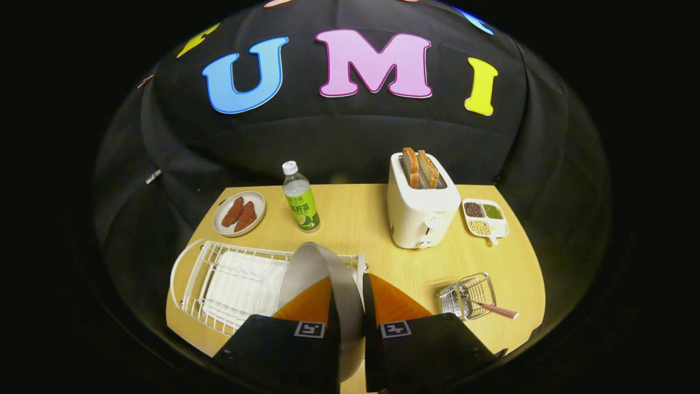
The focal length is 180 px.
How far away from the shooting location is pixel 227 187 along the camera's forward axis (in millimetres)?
652

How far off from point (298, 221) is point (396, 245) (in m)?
0.243

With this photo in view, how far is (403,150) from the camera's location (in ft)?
1.204

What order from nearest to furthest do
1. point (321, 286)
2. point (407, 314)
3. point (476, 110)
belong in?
1. point (407, 314)
2. point (321, 286)
3. point (476, 110)

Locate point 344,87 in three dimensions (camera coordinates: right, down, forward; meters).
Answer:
(-0.029, -0.378, 0.403)

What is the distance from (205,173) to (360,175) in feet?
2.268

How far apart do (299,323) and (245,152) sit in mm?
661

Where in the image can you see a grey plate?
[322,274]

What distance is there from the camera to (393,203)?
39.6cm

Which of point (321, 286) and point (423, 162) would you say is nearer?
point (321, 286)

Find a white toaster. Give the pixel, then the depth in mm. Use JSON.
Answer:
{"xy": [421, 208], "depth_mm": 293}

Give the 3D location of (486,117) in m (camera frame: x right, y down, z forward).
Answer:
(0.512, -0.386, 0.472)

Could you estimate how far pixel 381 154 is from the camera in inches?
23.16

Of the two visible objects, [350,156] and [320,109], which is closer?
[320,109]

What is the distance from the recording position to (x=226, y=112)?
399 mm

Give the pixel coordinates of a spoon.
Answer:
(494, 310)

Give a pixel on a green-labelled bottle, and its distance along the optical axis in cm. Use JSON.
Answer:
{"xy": [301, 197], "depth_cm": 35.5}

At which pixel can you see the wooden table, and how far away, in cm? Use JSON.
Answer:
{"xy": [355, 219], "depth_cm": 47.6}

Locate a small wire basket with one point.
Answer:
(467,295)

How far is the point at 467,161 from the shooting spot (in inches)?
24.69

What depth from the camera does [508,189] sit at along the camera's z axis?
683 mm

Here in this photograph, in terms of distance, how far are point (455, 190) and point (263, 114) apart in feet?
1.899

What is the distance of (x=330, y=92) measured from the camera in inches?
16.25
